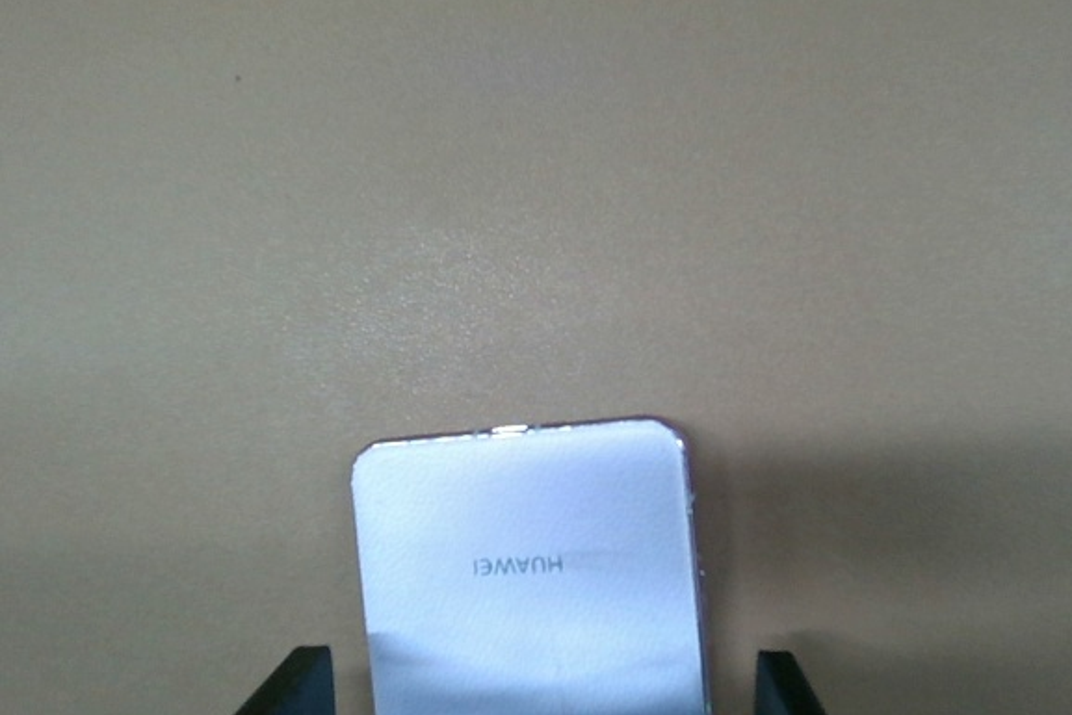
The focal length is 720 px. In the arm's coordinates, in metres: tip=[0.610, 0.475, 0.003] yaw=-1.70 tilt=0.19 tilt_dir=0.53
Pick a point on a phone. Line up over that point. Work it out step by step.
Phone: at (534, 610)
Going straight down, the gripper lands at: (551, 669)
Error right in the picture ≈ -0.002 m
Error up in the picture ≈ 0.016 m
Picture right, in the arm's axes = (cos(yaw), sin(yaw)) = (cos(-1.70), sin(-1.70)) = (-0.129, -0.992)
Picture up, in the arm's axes = (-sin(yaw), cos(yaw)) = (0.992, -0.129)
Move = error right × picture right + error up × picture up = -0.002 × (-0.129, -0.992) + 0.016 × (0.992, -0.129) = (0.016, 0.000) m
Goal = tip + move = (0.610, 0.475) + (0.016, 0.000) = (0.626, 0.475) m
Distance to move = √(0.016² + 0.000²) = 0.016 m
Lined up before moving (within 0.02 m)? 0.016 < 0.02, so yes
